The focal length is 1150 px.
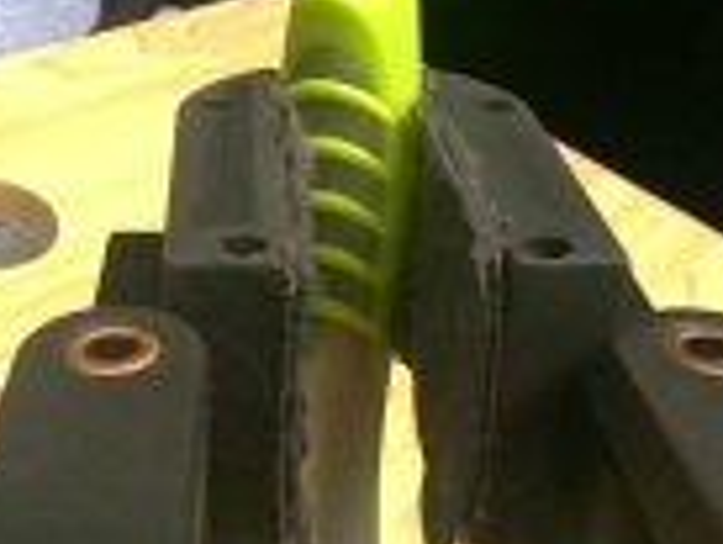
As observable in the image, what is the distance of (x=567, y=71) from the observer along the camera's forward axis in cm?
141.2

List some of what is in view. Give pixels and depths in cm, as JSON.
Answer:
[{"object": "green-and-grey toothbrush", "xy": [356, 113], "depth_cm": 10.0}]

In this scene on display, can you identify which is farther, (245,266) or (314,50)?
(314,50)

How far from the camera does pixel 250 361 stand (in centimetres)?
8.1

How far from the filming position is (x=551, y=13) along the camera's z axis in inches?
55.20

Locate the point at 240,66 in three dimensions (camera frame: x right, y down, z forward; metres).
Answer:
(-0.055, -0.092, 0.501)

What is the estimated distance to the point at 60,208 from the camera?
381mm

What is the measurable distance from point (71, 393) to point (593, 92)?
138.2 centimetres

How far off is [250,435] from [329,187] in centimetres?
2.7

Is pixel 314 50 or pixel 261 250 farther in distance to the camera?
pixel 314 50

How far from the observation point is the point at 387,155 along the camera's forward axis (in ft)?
0.33

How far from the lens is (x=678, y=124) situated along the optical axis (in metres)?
1.35

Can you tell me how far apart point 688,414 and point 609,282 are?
0.01m

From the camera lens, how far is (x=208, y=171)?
91 millimetres

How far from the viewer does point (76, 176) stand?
0.40 metres

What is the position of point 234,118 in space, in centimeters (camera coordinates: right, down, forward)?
(-1.1, -1.4, 10.0)

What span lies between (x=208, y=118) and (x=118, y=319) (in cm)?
2.9
